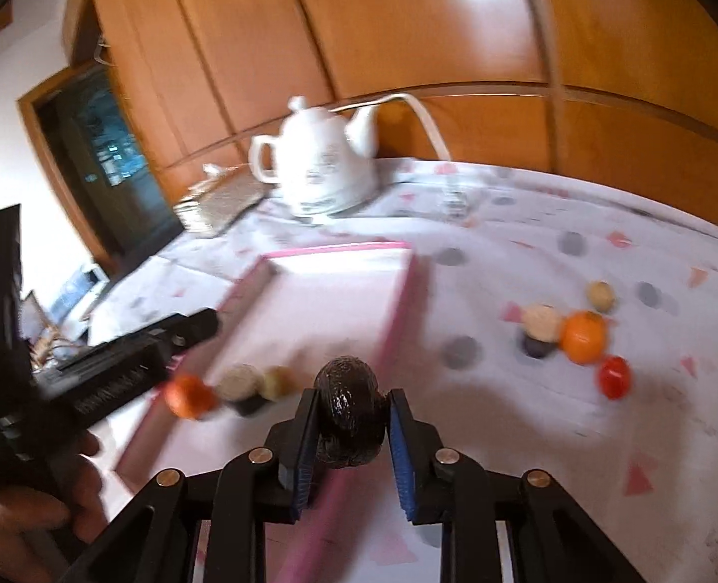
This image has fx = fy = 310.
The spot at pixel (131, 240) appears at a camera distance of 3.27 meters.
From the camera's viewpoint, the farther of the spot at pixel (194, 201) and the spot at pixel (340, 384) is the spot at pixel (194, 201).
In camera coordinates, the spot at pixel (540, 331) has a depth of 0.19 meters.
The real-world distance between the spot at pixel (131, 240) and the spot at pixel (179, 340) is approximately 4.34 meters.
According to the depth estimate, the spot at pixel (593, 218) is 0.29 meters from the camera.
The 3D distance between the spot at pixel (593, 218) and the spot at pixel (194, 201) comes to 0.67 meters.
